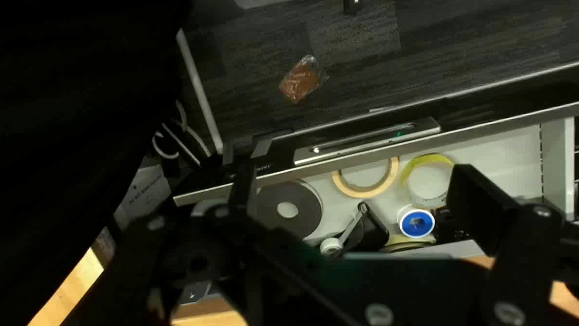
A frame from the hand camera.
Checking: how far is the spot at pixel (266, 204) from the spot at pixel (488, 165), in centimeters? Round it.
35 cm

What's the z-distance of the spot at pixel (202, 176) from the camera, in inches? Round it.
27 in

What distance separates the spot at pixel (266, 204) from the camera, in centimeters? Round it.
60 cm

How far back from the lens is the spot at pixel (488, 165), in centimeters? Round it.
55 cm

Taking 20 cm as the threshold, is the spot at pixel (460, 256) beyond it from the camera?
yep

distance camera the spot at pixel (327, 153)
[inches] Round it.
22 in

